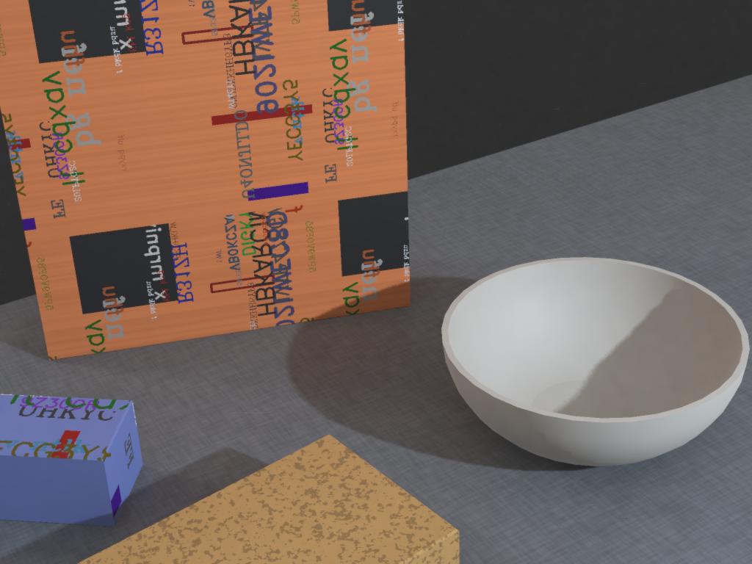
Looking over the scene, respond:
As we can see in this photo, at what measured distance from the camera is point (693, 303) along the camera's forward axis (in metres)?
0.627

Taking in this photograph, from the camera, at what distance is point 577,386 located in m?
0.634

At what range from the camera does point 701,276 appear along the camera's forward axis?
0.728 m

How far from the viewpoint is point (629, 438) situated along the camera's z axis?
53.9 cm

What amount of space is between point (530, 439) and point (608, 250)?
23.1 centimetres

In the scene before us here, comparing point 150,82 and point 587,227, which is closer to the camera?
point 150,82

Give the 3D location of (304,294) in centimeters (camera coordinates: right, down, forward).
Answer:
(-3.8, 0.7, 69.2)

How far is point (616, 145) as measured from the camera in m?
0.882

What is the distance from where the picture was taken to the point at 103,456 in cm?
54.5

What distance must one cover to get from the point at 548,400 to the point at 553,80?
7.181 ft

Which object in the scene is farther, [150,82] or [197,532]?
[150,82]

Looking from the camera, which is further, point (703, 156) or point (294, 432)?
point (703, 156)

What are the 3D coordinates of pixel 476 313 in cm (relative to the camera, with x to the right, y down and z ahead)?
(4.9, 1.5, 63.3)

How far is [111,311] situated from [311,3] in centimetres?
18.9

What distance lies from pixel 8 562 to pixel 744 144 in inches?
22.08

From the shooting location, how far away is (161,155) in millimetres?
634

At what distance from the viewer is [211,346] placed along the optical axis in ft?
2.243
